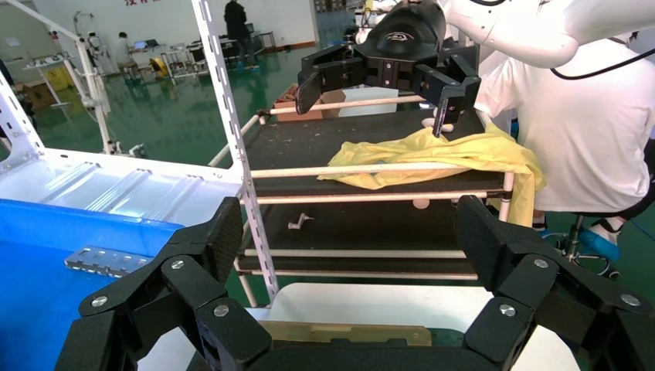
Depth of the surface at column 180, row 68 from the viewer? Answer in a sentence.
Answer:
The camera is 5.94 m from the surface at column 180, row 68.
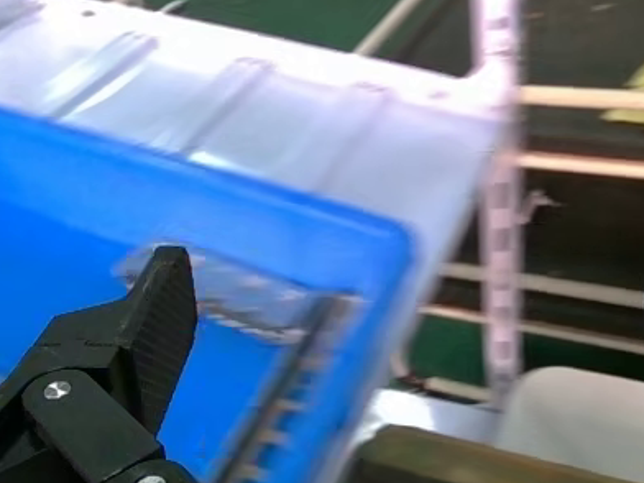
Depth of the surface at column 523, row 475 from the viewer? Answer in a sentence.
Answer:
The camera is 0.59 m from the surface at column 523, row 475.
